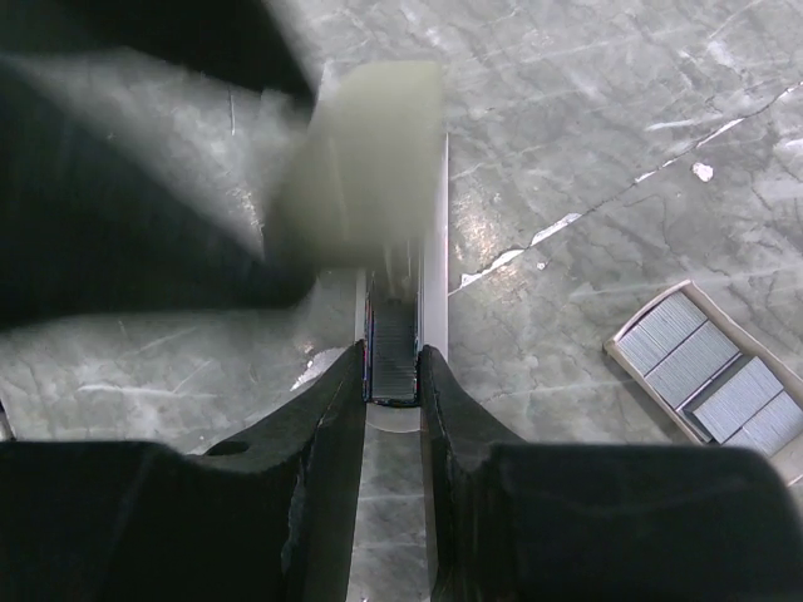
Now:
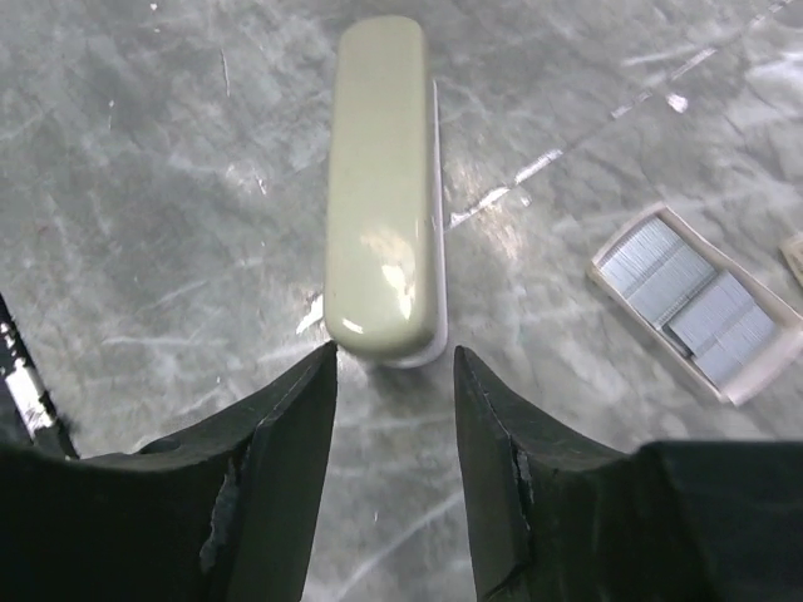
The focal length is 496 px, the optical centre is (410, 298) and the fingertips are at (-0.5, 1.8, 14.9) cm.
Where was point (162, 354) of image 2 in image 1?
[143, 405]
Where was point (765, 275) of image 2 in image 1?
[793, 359]
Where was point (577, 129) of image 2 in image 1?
[598, 193]
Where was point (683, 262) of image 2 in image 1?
[706, 341]
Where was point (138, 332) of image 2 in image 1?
[119, 380]
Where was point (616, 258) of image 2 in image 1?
[636, 333]
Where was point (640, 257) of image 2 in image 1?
[661, 333]
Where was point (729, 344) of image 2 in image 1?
[755, 432]
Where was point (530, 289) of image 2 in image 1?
[542, 359]
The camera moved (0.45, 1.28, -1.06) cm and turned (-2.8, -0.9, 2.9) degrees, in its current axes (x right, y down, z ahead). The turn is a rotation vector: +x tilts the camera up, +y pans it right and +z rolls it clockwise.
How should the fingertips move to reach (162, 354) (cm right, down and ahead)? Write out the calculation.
Same point in image 1: (143, 405)
Lens distortion: small
Corrected for the turn = (143, 405) rotated by (2.8, 0.9, -2.9) degrees = (161, 392)
Shift in y = 392 - 354 = 38 px
Pixels from centre = 392 - 298 = 94 px
Depth = (focal length * move down - pixels from centre * move ahead) / shift = (496 * 1.28 - 94 * (-1.06)) / 38 = (634.88 - (-99.64)) / 38 = 734.52 / 38 = 19.3 cm
Right of the camera = (x - centre x) * depth / focal length = (162 - 410) * 19.3 / 496 = -9.7 cm
Down from the camera = (y - centre y) * depth / focal length = (354 - 298) * 19.3 / 496 = 2.2 cm
Offset = (right, down, depth) - fingertips = (-9.7, 2.2, 19.3) - (-0.5, 1.8, 14.9) = (-9.2, 0.4, 4.4) cm
Is that point where the fingertips would close? no
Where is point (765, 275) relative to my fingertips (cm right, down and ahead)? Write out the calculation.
Same point in image 1: (793, 359)
Lens distortion: small
Corrected for the turn = (793, 359) rotated by (2.8, 0.9, -2.9) degrees = (806, 315)
Shift in x = 806 - 765 = 41 px
Pixels from centre = 806 - 410 = 396 px
Depth = (focal length * move right - pixels from centre * move ahead) / shift = (496 * 0.45 - 396 * (-1.06)) / 41 = (223.2 - (-419.76)) / 41 = 642.96 / 41 = 15.7 cm
Right of the camera: about 11.4 cm
Down from the camera: about -0.7 cm
Offset = (right, down, depth) - fingertips = (11.4, -0.7, 15.7) - (-0.5, 1.8, 14.9) = (11.9, -2.5, 0.8) cm
Is that point where the fingertips would close? no
